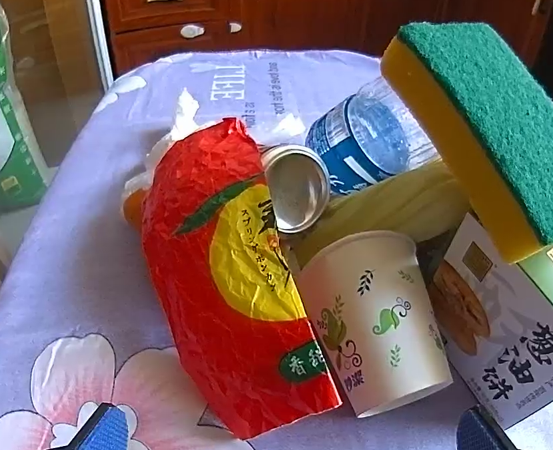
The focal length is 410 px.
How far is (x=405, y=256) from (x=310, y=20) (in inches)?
53.48

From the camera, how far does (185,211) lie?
0.723 ft

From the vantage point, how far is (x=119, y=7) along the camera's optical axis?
122.0 centimetres

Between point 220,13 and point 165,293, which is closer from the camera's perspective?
point 165,293

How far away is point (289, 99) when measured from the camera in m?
0.46

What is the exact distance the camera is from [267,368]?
0.18 m

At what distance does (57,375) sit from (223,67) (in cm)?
43.9

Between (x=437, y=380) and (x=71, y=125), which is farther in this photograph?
(x=71, y=125)

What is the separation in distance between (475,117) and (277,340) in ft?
0.42

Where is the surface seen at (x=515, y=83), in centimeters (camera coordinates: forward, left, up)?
(16.9, -11.3, 7.4)

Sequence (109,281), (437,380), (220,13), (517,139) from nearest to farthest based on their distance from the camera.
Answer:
(517,139)
(437,380)
(109,281)
(220,13)

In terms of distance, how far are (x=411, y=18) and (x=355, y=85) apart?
110.4 cm

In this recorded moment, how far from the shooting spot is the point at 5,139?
3.021ft

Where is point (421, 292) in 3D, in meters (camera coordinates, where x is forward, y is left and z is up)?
(0.202, -0.075, -0.033)

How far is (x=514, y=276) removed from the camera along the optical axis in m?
0.17

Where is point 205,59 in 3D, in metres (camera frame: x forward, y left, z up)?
(0.552, 0.100, 0.238)

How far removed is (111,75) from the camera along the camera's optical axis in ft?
4.53

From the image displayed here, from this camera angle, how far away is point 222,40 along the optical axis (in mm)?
1369

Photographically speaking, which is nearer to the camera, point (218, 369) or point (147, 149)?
point (218, 369)

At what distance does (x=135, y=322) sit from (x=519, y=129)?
24.2 centimetres

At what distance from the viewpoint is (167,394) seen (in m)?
0.21

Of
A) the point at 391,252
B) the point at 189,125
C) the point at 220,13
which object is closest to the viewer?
the point at 391,252

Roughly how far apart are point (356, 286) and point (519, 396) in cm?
11.0
